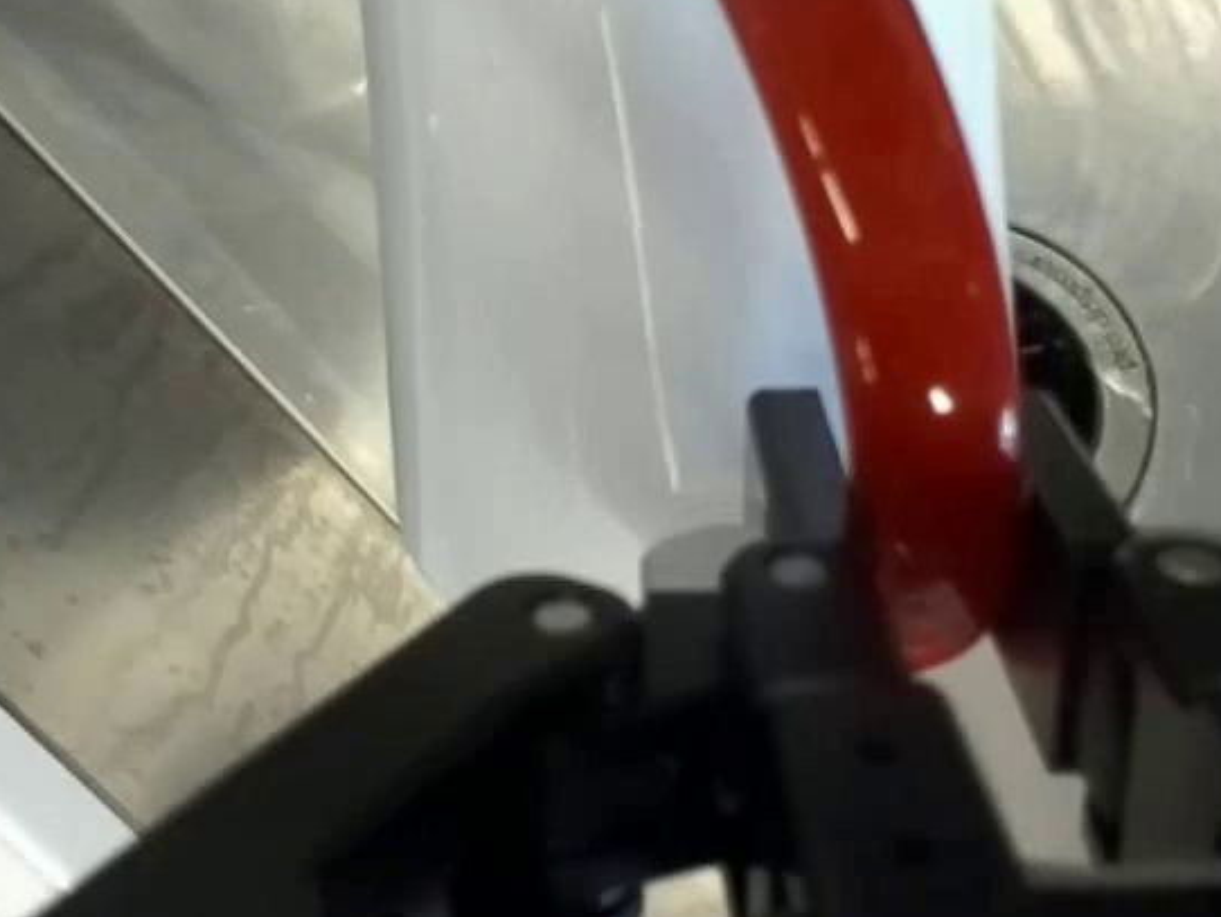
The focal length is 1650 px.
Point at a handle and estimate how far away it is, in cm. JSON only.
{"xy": [827, 3], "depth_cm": 15.0}
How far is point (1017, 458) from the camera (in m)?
0.148
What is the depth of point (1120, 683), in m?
0.131
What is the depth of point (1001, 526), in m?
0.148
